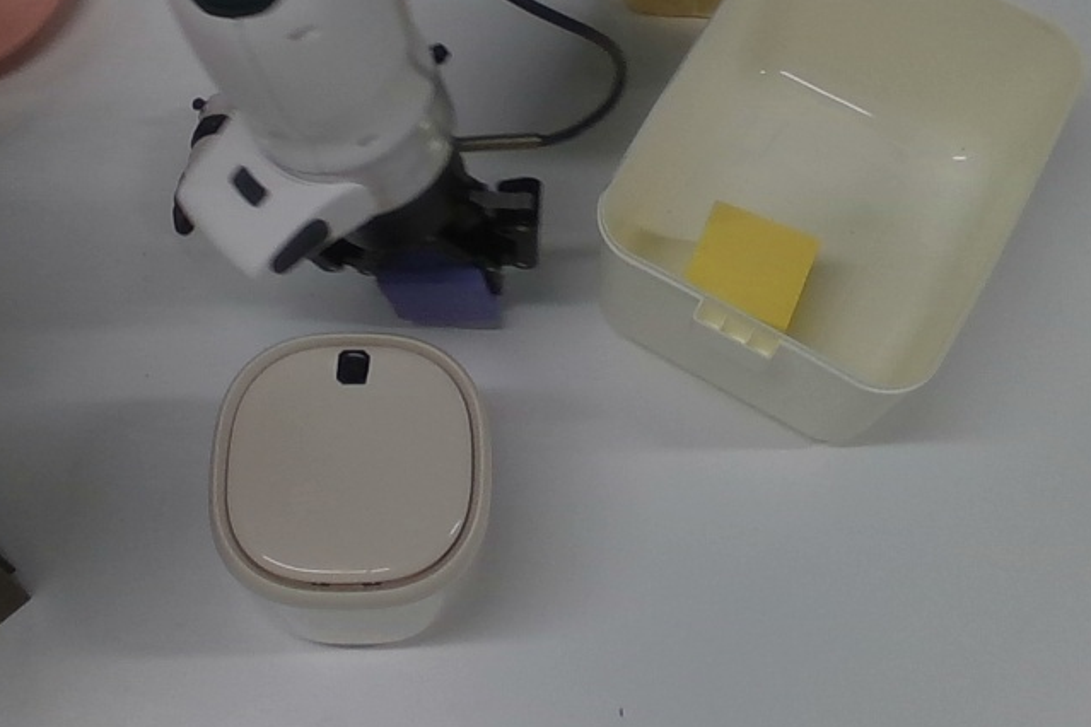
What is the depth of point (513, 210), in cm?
77.5
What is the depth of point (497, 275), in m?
0.853
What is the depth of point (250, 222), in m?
0.676
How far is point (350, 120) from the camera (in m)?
0.626
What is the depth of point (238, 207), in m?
0.681
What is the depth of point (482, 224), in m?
0.819
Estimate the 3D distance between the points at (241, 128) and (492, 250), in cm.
18.6
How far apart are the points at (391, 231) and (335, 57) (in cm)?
16.2
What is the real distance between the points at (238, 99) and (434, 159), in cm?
10.7
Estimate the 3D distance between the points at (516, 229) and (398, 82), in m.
0.166
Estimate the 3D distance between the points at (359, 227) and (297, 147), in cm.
9.2
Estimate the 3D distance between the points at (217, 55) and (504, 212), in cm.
23.0
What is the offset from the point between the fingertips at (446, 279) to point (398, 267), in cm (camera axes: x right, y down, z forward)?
-2.8, -0.7, 0.2
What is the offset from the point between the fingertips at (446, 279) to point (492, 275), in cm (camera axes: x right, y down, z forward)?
2.7, -0.3, -3.2
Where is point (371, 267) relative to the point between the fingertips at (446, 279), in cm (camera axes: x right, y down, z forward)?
-4.0, -0.8, -4.2
